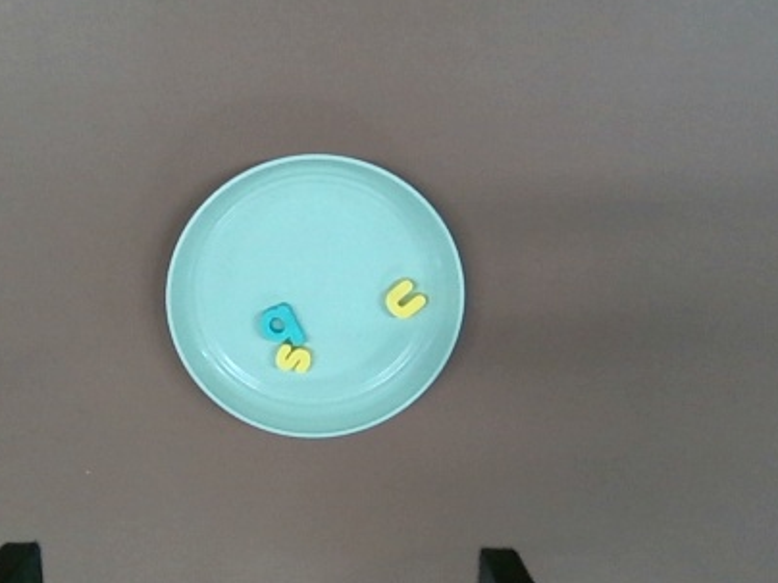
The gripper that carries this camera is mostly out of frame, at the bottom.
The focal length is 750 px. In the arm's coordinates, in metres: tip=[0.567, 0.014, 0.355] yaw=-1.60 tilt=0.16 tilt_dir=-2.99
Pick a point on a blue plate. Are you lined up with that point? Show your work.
Blue plate: pixel (314, 233)
Spot straight below the gripper: (279, 240)
Offset right in the image ~ 0.024 m
Offset up in the image ~ 0.005 m
Image right, in the arm's axes = (cos(yaw), sin(yaw)) = (cos(-1.60), sin(-1.60)) = (-0.029, -1.000)
Image up, in the arm's axes = (-sin(yaw), cos(yaw)) = (1.000, -0.029)
Move = offset right * image right + offset up * image up = 0.024 * (-0.029, -1.000) + 0.005 * (1.000, -0.029) = (0.004, -0.024) m
Goal = tip + move = (0.567, 0.014) + (0.004, -0.024) = (0.571, -0.010) m
Distance to move = sqrt(0.004**2 + (-0.024)**2) = 0.024 m
Lined up (within 0.02 m)? 0.024 >= 0.02, so no
